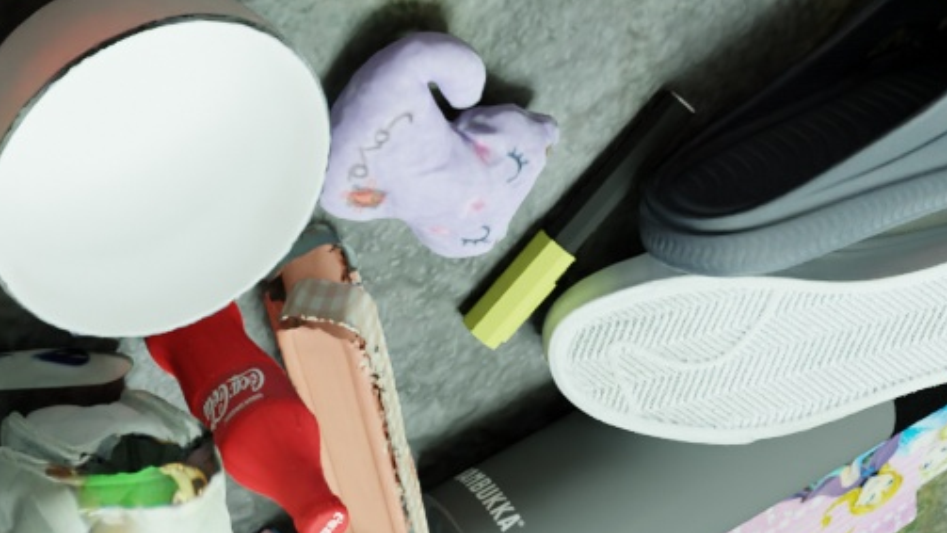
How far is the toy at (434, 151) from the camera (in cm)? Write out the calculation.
Endpoints: (449, 34), (339, 221)
Physical size ≈ 7.8 cm
Size in the image = √((449 - 339)² + (221 - 34)²) = 217 px
Focal length ≈ 1730 px
Depth = focal length × physical size / size in the image = 1730 × 7.8 / 217 = 62.2 cm
